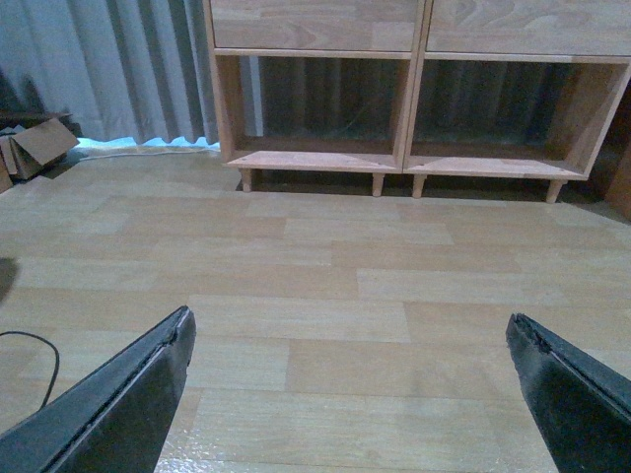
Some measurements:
1. How far from the camera would you say the surface at (302, 254) is? A rough figure will do. Tell me briefly.
Looks like 105cm.
2. How far from the camera would you say the surface at (196, 435) is? A rough figure will do. Tell me briefly.
Looks like 62cm.
3. How far from the camera would you say the surface at (449, 423) is? A rough figure will do. Tell me briefly.
Looks like 64cm.
